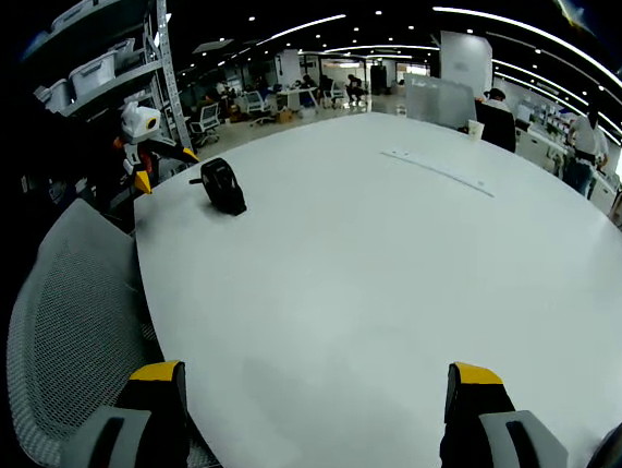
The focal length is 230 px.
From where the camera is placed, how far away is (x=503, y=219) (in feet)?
1.000

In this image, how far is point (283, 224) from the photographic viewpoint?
0.335 meters

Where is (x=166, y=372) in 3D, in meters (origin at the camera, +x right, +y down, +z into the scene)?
(-0.070, 0.064, 0.079)

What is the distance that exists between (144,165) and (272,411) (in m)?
0.433

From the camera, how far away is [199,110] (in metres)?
3.978

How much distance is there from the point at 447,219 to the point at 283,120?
173.07 inches

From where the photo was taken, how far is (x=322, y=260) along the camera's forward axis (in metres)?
0.273

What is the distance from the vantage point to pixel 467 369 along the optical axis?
7.9 cm

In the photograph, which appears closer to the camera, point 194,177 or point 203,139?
point 194,177

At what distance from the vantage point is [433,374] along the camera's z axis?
15.4cm

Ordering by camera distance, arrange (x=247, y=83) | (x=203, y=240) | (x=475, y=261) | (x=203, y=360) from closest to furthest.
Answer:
(x=203, y=360) → (x=475, y=261) → (x=203, y=240) → (x=247, y=83)

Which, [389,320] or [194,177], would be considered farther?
[194,177]

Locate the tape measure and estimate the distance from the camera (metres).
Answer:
[223, 184], 0.351 metres

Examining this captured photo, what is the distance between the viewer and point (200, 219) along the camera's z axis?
37.5cm

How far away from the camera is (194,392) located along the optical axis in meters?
0.158

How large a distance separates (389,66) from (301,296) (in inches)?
257.56

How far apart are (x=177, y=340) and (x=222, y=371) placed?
6.9cm

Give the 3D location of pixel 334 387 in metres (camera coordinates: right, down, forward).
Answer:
(0.019, 0.127, 0.160)
